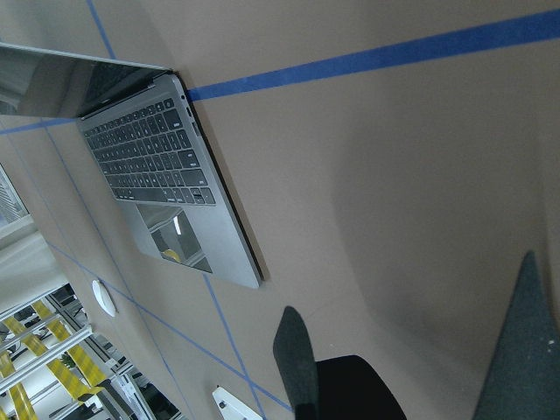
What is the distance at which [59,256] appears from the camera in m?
1.341

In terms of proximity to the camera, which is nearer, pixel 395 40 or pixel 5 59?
pixel 395 40

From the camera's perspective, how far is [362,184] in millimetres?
246

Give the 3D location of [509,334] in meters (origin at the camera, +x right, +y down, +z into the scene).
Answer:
(0.122, 0.067, 0.214)

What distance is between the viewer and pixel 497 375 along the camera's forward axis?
0.727ft

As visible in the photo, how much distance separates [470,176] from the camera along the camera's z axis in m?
0.195

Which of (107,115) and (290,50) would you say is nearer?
(290,50)

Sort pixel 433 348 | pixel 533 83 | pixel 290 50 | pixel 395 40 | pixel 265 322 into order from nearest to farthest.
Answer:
pixel 533 83, pixel 395 40, pixel 290 50, pixel 433 348, pixel 265 322

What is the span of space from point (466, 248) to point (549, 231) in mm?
42

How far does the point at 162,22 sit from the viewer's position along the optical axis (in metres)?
0.317

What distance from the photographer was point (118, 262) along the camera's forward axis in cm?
78.8

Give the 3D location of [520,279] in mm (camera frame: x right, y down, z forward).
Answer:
(119, 35, 200)

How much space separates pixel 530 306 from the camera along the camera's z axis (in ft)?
0.660

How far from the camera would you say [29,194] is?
3.847ft

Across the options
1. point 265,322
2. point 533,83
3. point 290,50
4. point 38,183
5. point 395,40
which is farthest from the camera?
point 38,183

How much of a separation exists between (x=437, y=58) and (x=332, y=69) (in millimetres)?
60

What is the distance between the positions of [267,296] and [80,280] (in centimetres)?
102.6

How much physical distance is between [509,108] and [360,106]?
75 mm

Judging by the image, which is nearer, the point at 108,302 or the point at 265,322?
the point at 265,322

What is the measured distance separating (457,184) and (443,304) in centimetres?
8.4

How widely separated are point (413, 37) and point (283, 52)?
8.5cm

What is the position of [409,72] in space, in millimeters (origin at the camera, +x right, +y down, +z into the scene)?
(62, -65, 193)

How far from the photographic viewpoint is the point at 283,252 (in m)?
0.347
